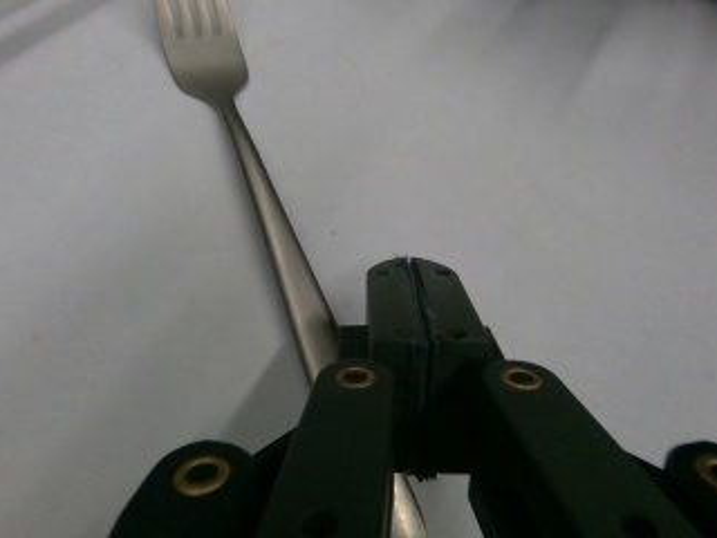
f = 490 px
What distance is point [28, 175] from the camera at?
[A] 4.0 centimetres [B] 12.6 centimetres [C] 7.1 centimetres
[B]
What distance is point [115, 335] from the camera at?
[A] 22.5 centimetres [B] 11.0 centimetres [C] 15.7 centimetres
[B]
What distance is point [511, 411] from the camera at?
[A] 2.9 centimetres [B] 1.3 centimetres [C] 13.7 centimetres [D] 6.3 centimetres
[D]
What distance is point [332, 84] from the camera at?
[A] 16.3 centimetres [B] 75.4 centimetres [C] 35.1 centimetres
[A]
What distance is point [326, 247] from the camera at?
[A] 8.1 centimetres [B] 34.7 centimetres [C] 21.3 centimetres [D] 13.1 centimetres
[D]
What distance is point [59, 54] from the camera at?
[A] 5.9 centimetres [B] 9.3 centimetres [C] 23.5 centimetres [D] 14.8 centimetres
[D]
